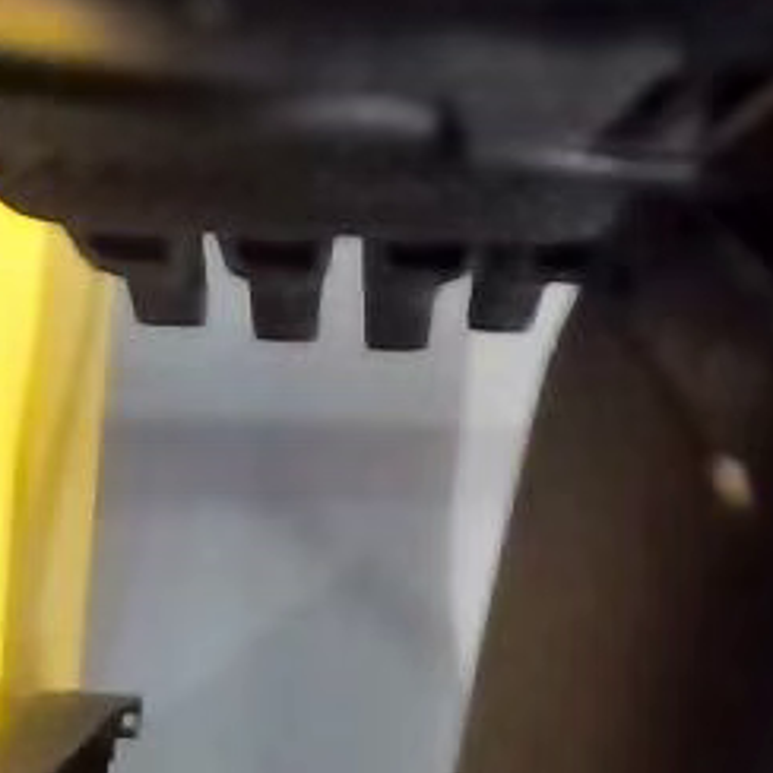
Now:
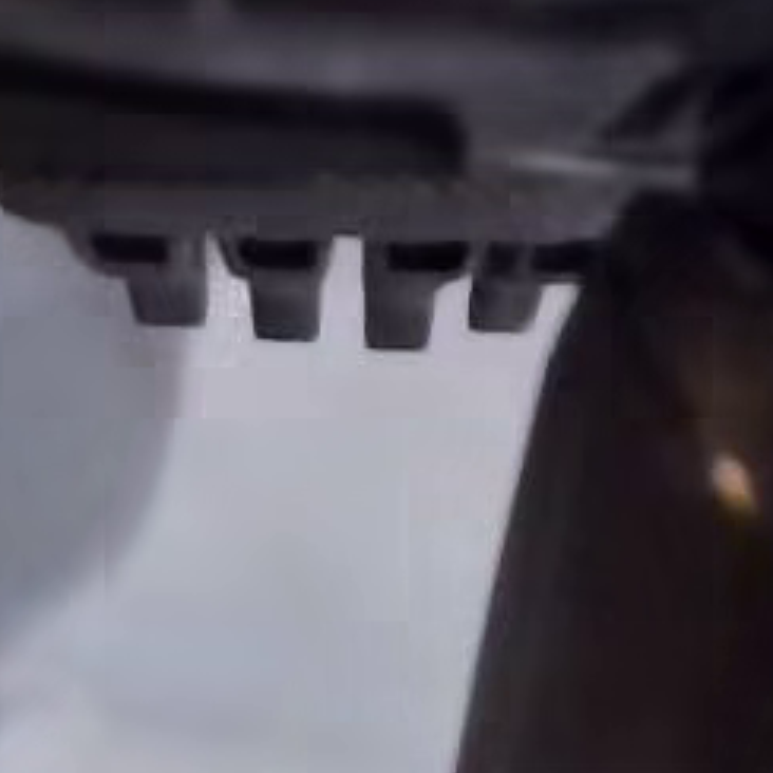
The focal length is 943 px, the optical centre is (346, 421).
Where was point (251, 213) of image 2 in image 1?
on the gripper
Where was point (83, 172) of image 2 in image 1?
on the gripper
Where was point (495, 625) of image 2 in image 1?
on the gripper
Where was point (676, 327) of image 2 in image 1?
on the gripper
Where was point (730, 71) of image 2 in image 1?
on the gripper
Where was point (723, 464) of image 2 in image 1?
on the gripper
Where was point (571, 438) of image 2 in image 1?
on the gripper
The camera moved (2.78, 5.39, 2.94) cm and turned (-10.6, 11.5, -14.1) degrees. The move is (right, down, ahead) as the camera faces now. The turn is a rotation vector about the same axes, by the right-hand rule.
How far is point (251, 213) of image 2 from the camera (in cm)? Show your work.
Same point in image 1: it moves with the camera, so can't triangulate
Estimated depth ~ 7.3 cm
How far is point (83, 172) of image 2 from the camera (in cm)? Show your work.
Same point in image 1: it moves with the camera, so can't triangulate
Estimated depth ~ 6.3 cm
